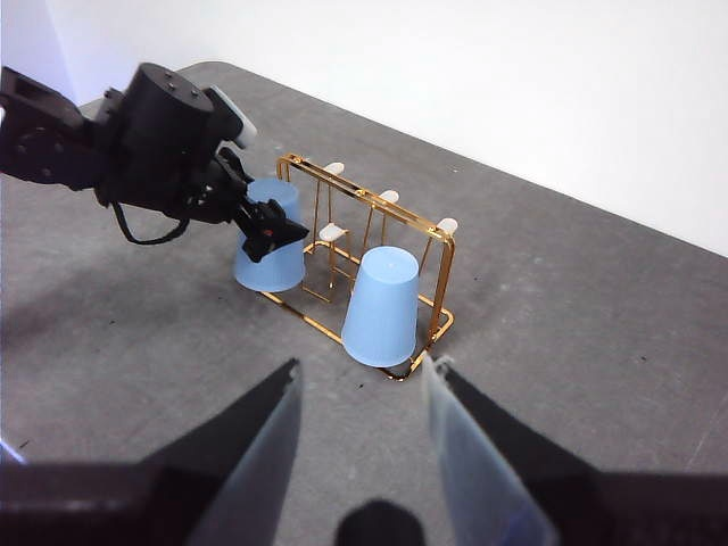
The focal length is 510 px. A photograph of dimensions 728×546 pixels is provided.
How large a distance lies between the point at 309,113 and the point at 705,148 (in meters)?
0.66

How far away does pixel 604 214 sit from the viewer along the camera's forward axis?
833 mm

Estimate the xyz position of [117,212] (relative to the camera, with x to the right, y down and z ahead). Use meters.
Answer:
(-0.256, -0.059, 0.517)

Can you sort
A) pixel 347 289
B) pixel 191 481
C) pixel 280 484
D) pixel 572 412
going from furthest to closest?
1. pixel 347 289
2. pixel 572 412
3. pixel 280 484
4. pixel 191 481

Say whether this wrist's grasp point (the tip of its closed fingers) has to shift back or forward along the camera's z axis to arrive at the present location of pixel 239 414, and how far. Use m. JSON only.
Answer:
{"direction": "back", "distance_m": 0.038}

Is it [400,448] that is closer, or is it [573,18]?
[400,448]

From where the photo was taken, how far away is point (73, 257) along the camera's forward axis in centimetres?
65.7

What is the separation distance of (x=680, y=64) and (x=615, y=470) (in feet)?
1.73

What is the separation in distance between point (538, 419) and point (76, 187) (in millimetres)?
491

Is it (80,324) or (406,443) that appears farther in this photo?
(80,324)

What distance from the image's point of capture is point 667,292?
0.71m

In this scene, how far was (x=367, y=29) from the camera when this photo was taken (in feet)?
2.94

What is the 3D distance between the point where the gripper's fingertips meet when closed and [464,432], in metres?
0.04

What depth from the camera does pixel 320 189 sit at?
0.81 metres

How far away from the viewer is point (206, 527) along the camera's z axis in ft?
0.23

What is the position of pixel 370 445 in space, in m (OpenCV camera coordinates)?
(-0.003, 0.173, 0.511)

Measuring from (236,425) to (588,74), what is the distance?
806 millimetres

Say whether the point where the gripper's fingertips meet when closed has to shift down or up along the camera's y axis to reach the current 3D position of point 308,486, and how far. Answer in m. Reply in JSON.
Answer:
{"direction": "down", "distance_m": 0.174}

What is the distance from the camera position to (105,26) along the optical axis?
1.26 meters

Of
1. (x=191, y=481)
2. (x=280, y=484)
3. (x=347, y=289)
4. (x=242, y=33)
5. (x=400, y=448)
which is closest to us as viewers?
(x=191, y=481)

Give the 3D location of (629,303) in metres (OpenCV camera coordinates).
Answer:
(0.343, 0.043, 0.689)

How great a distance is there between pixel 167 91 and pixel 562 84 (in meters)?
0.60

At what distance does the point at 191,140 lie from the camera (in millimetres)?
428

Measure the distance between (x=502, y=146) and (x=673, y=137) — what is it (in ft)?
0.84

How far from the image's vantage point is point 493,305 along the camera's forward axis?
26.19 inches

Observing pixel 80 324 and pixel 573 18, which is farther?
pixel 573 18

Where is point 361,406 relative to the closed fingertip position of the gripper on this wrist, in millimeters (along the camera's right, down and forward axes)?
(-13, 117, 407)
